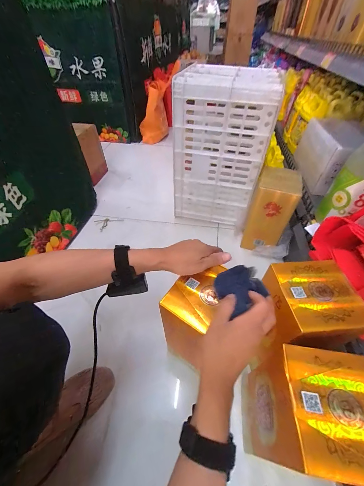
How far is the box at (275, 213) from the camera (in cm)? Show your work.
Edge pixels: (280, 168), (252, 250)
True size ≈ 31.2 cm
Size in the image = sqrt((280 - 252)^2 + (250 - 168)^2) = 87 px
Focal length ≈ 200 px
Depth = focal length * true size / size in the image = 200 * 31.2 / 87 = 71.7 cm
